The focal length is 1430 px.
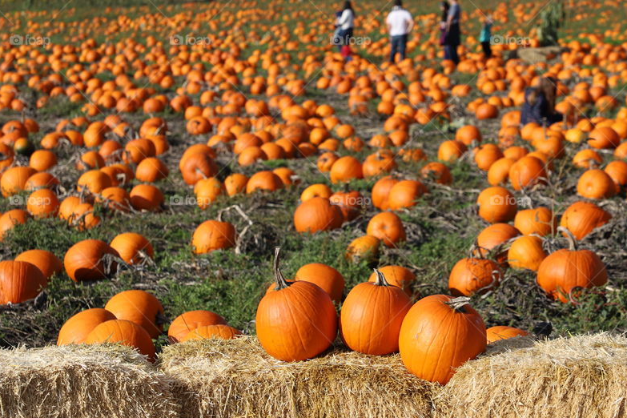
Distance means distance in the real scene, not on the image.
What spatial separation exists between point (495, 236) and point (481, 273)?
1417mm

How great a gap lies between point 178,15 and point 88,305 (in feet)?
137

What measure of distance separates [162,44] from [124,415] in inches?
1399

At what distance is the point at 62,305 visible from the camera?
1132 centimetres

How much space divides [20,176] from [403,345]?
35.4 ft

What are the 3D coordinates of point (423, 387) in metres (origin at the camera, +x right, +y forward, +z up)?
(0.58, 7.46, -0.94)

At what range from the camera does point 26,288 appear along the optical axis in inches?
448

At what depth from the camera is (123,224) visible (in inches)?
594

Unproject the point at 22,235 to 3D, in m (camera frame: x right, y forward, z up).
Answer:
(-2.87, 14.13, -0.27)

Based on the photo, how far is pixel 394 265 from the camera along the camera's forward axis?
12.1 m

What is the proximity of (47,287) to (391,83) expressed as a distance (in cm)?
1791

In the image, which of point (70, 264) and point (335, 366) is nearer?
point (335, 366)

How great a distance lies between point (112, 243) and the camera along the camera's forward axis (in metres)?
13.5

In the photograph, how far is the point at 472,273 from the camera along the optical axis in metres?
11.1

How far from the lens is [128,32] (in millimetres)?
47634

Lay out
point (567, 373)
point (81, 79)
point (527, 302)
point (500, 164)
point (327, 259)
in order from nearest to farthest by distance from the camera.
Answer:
point (567, 373) → point (527, 302) → point (327, 259) → point (500, 164) → point (81, 79)

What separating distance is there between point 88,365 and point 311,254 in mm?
6133

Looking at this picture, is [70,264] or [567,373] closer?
[567,373]

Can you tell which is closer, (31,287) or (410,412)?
(410,412)

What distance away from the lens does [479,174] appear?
18005mm

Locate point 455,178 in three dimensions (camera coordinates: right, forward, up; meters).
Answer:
(1.76, 17.65, 0.37)

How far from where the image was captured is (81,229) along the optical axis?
48.4 feet

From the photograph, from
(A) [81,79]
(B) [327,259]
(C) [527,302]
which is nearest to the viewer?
(C) [527,302]
